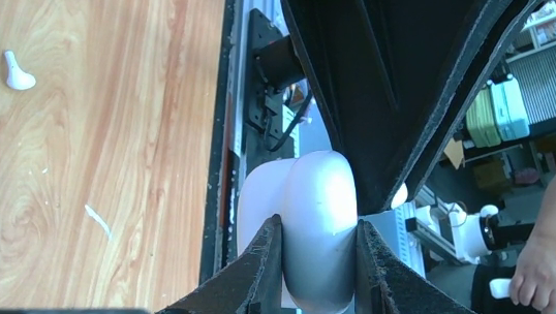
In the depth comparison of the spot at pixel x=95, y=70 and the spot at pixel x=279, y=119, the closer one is the spot at pixel x=95, y=70.
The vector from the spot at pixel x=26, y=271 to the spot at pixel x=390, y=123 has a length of 294 mm.
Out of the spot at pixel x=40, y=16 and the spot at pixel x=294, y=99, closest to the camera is the spot at pixel x=40, y=16.
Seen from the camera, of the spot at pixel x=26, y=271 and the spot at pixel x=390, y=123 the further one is the spot at pixel x=26, y=271.
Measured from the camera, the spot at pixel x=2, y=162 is 335 mm away.
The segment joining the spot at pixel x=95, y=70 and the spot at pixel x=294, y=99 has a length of 324 mm.
